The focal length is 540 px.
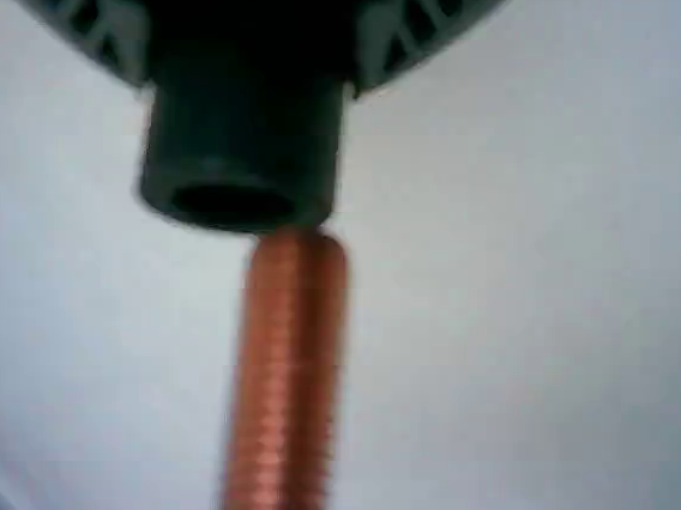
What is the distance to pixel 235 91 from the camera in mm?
69

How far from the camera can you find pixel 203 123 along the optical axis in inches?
2.71

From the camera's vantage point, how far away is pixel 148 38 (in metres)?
0.076

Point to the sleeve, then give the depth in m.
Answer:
[239,144], 0.068 m

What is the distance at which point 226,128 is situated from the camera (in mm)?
68
